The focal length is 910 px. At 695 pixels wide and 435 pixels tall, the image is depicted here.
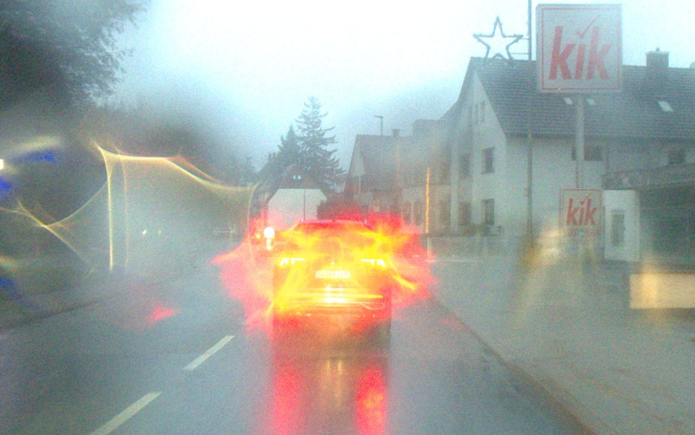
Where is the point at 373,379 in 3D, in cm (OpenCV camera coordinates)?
(36, 217, 1278)

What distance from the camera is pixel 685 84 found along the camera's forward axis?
54.7 metres

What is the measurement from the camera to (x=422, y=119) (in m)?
68.5

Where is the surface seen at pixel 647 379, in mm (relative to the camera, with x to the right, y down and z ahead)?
(2859, 1465, 8577)

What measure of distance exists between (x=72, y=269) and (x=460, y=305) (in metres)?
14.1

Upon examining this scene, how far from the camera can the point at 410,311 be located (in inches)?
501

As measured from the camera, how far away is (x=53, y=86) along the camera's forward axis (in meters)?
18.1

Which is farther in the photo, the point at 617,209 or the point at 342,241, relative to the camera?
the point at 617,209

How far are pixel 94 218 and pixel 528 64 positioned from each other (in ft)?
125

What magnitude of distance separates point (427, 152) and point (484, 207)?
13014mm

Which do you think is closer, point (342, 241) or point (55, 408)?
point (55, 408)

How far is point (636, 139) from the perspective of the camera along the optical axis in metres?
50.0

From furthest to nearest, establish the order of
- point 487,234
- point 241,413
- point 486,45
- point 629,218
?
point 487,234, point 629,218, point 486,45, point 241,413

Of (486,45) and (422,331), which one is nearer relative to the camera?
(422,331)

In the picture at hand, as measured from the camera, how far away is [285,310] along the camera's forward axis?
41.8 feet

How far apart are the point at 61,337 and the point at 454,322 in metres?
6.07

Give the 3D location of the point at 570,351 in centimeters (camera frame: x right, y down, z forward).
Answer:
(270, 155, 1090)

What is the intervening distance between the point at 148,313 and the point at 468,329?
6.15 meters

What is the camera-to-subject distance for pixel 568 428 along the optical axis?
283 inches

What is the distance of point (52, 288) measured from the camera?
21.8 metres

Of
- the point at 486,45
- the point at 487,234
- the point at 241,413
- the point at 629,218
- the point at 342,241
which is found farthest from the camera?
the point at 487,234

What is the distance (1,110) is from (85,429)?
16.1m

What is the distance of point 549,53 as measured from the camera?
21.6m
